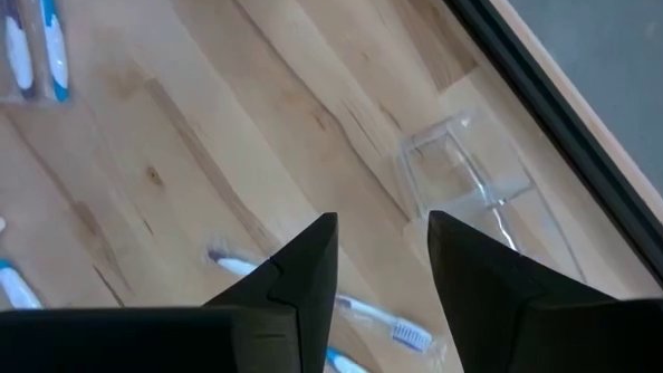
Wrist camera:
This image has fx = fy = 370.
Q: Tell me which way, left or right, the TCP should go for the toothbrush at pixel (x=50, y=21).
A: left
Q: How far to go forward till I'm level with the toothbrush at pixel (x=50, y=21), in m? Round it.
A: approx. 0.23 meters
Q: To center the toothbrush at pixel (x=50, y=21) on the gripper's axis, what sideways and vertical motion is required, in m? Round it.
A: 0.26 meters left and 0.07 meters up
